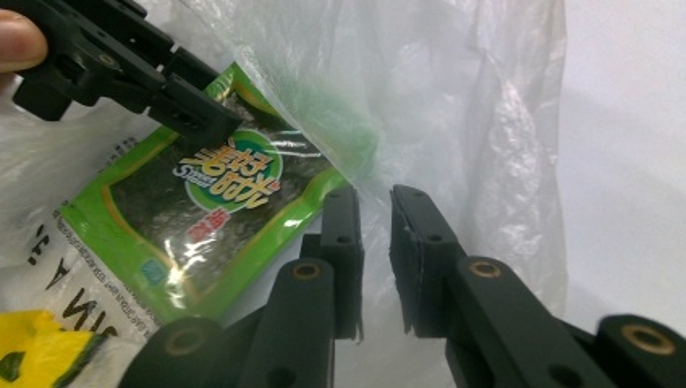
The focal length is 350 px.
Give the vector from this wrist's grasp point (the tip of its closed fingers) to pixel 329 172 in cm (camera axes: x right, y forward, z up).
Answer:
(-1.5, 6.1, 1.7)

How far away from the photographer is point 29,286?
0.182m

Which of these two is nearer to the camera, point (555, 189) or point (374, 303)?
point (374, 303)

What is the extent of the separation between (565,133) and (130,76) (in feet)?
0.703

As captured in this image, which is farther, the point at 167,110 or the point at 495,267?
the point at 167,110

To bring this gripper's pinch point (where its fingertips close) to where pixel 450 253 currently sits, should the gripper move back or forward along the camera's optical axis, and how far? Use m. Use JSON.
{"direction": "back", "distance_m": 0.036}

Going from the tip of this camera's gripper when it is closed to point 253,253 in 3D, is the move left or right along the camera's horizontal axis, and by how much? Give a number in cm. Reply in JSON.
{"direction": "left", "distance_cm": 4.9}

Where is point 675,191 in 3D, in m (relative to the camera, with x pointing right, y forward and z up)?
(0.160, 0.168, 0.001)

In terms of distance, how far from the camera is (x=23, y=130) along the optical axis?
211 mm

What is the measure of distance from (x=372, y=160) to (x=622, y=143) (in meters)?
0.131

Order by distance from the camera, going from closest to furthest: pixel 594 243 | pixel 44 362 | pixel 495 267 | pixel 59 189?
pixel 495 267
pixel 44 362
pixel 594 243
pixel 59 189

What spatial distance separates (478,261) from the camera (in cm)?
7.3

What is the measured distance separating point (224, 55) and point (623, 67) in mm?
242

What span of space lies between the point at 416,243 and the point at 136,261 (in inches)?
5.74

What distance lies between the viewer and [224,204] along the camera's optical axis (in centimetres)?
17.3

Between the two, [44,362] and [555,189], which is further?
[555,189]

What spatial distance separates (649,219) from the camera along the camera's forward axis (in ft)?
0.542

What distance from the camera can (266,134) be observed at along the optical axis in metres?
0.188

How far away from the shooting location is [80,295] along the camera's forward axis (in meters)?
0.176

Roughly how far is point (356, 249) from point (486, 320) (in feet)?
0.099

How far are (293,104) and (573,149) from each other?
0.494 feet

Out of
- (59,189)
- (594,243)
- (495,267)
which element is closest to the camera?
(495,267)

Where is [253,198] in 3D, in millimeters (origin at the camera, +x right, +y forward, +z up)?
(-44, 173, -2)

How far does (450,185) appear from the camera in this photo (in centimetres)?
17.2

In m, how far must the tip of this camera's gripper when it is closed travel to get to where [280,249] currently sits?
0.066

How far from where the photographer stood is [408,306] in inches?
3.31

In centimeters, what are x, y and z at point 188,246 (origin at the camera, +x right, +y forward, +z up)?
(-7.2, 16.5, -2.5)
